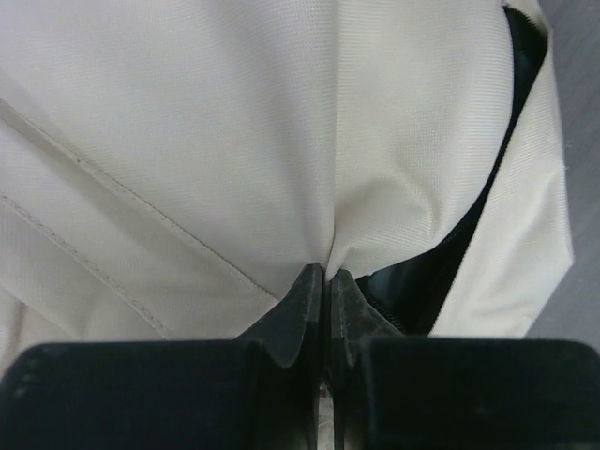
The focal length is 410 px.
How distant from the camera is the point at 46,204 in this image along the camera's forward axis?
17.4cm

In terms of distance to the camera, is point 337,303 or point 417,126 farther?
point 417,126

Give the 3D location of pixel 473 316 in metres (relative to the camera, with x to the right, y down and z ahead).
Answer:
(0.080, 0.042, 0.178)

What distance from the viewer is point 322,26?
5.33 inches

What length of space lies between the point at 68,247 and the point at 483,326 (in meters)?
0.18

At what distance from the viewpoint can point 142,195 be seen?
17.1cm

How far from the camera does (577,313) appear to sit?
0.21m

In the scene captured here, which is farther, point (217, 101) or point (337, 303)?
point (217, 101)

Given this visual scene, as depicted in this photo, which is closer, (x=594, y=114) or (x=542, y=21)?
(x=542, y=21)

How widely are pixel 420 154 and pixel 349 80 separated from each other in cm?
3.9

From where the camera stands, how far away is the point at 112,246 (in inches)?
6.81

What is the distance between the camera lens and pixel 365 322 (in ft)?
0.30

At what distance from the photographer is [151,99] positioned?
6.29 inches

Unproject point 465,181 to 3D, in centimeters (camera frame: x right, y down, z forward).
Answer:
(6.5, -1.7, 15.3)

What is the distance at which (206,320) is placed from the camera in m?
0.17

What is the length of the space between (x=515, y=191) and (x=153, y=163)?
0.492 ft

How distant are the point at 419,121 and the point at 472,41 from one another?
0.113 ft

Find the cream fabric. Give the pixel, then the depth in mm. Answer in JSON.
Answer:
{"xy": [217, 141], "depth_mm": 158}
